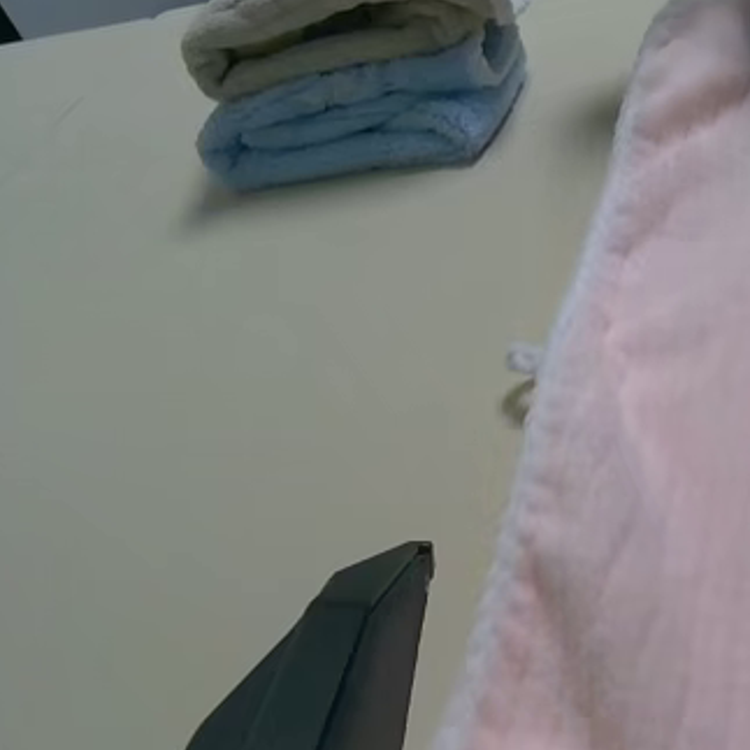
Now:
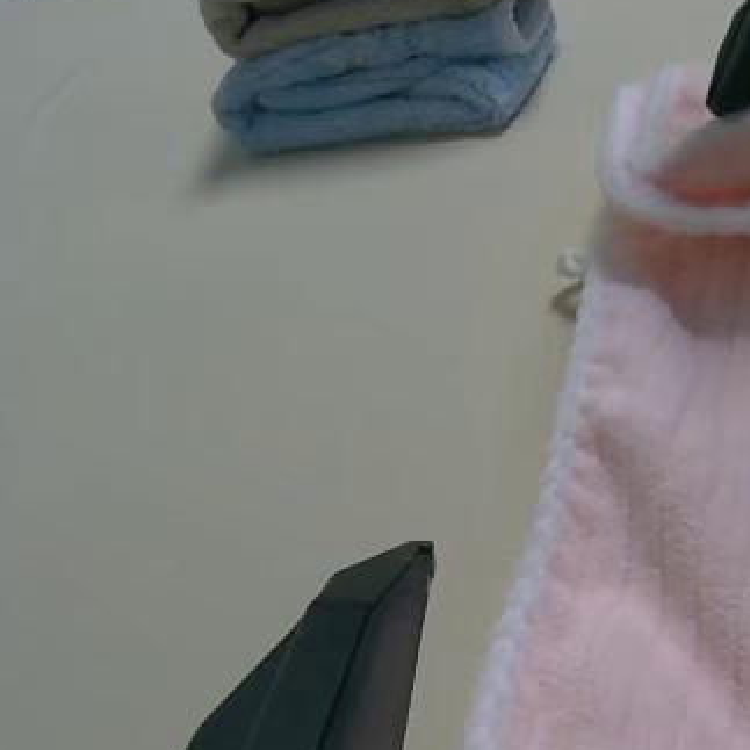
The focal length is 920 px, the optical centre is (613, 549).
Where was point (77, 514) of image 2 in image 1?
[53, 600]
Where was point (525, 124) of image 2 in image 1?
[497, 154]
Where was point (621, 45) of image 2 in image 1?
[607, 60]
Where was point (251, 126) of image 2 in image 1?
[236, 164]
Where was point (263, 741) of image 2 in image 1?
on the gripper
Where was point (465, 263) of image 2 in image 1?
[431, 324]
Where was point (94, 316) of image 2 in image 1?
[80, 376]
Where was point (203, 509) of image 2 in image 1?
[165, 601]
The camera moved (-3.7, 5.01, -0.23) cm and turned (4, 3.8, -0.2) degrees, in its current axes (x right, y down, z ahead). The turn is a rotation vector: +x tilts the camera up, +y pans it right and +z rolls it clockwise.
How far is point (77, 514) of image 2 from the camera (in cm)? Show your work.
Match in image 1: (53, 600)
Lens distortion: small
Corrected for the turn = (53, 600) rotated by (-4, -3.8, 0.2) degrees = (-39, 666)
Shift in y = 666 - 514 = 152 px
Pixels from centre = 666 - 549 = 117 px
Depth = (focal length * move down - pixels from centre * move ahead) / shift = (920 * 5.01 - 117 * (-0.23)) / 152 = (4609.2 - (-26.91)) / 152 = 4636.11 / 152 = 30.5 cm
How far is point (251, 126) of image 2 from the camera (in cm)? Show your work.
Match in image 1: (236, 164)
Lens distortion: small
Corrected for the turn = (236, 164) rotated by (-4, -3.8, 0.2) degrees = (175, 226)
Shift in y = 226 - 126 = 100 px
Pixels from centre = 226 - 549 = -323 px
Depth = (focal length * move down - pixels from centre * move ahead) / shift = (920 * 5.01 - (-323) * (-0.23)) / 100 = (4609.2 - 74.29) / 100 = 4534.91 / 100 = 45.3 cm
